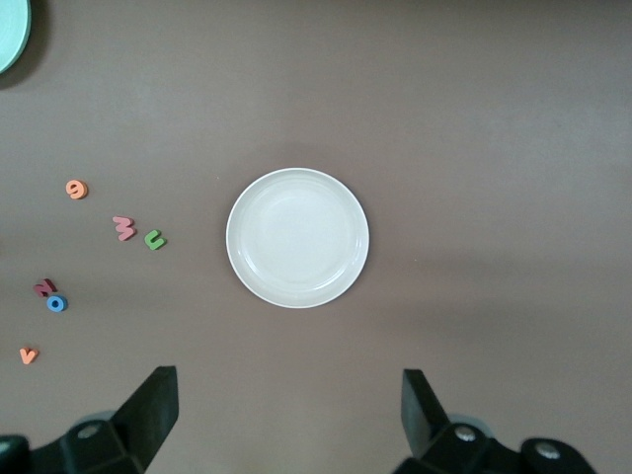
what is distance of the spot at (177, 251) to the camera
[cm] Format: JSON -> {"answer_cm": 56.2}
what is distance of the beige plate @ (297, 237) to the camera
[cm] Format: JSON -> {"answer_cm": 54.8}
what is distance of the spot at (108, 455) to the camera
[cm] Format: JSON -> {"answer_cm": 9.7}
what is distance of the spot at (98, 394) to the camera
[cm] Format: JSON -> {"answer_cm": 60.7}
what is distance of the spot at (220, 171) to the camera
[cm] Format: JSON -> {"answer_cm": 54.0}
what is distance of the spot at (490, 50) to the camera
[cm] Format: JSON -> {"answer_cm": 50.5}
